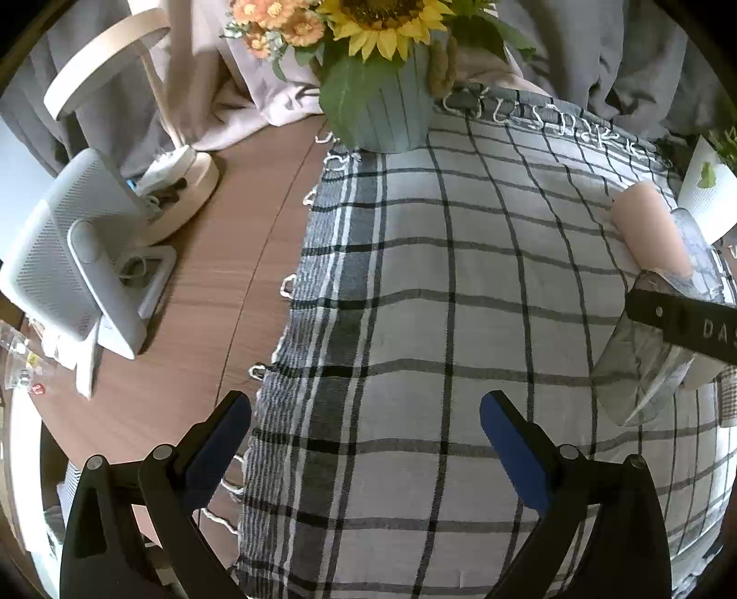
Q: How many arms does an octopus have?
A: Eight
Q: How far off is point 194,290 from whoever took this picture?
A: 25.2cm
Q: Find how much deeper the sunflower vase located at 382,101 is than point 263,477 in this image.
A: 6.4cm
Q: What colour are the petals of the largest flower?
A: Yellow
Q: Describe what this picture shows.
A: A gripper's two dark fingers reach over a table partly covered by a cloth, with flowers in a pot, a ring-shaped lamp, a white device on a stand and a clear container around it.
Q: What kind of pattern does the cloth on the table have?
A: A checked grid of dark lines
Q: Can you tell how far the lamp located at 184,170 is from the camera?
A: 30.6cm
